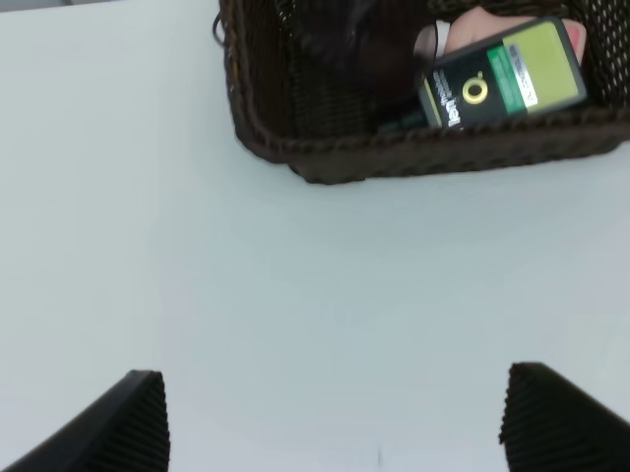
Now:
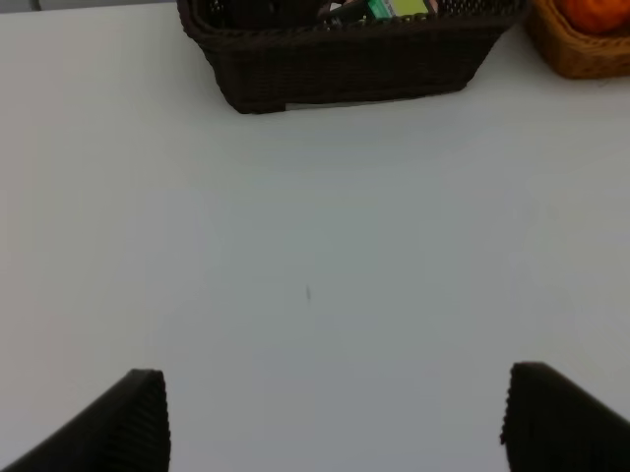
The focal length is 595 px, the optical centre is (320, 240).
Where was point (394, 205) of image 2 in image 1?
[492, 335]
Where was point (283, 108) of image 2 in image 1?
[365, 179]
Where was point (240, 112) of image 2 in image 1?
[310, 182]
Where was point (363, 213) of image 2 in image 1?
[453, 346]
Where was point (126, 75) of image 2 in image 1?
[179, 119]
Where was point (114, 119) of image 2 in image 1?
[166, 189]
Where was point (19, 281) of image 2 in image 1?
[67, 417]
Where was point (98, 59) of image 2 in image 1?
[146, 93]
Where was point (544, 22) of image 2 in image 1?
out of view
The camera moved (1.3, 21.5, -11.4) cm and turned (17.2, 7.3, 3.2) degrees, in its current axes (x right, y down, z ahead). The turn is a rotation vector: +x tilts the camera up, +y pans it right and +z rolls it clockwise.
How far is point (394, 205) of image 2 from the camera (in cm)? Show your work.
In image 1: (492, 335)
Lens distortion: small
With the camera's turn undone = (492, 335) rotated by (-17.2, -7.3, -3.2) degrees = (435, 519)
Parallax in y = 519 - 205 = 314 px
Pixels from centre = 519 - 240 = 279 px
Depth = (focal length · move down - pixels from centre · move ahead) / parallax = (595 · 21.5 - 279 · (-11.4)) / 314 = (12792.5 - (-3180.6)) / 314 = 15973.1 / 314 = 50.9 cm
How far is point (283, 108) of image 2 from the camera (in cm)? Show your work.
In image 1: (365, 179)
Lens distortion: small
With the camera's turn undone = (365, 179) rotated by (-17.2, -7.3, -3.2) degrees = (290, 359)
Parallax in y = 359 - 108 = 251 px
Pixels from centre = 359 - 240 = 119 px
Depth = (focal length · move down - pixels from centre · move ahead) / parallax = (595 · 21.5 - 119 · (-11.4)) / 251 = (12792.5 - (-1356.6)) / 251 = 14149.1 / 251 = 56.4 cm
